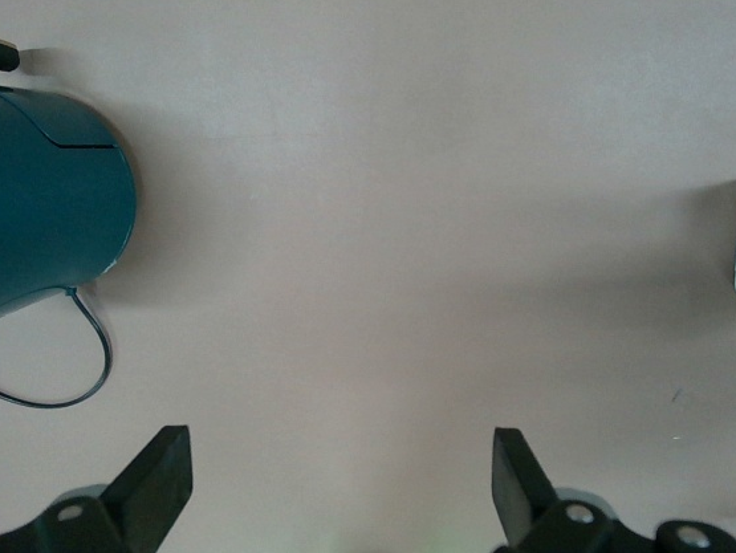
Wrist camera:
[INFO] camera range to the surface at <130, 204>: 59.6 centimetres
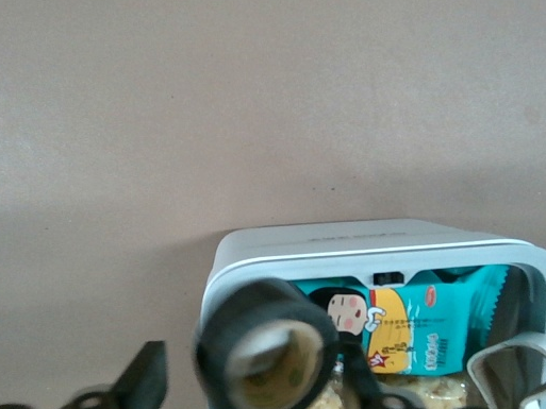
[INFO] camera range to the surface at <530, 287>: 16.7 centimetres
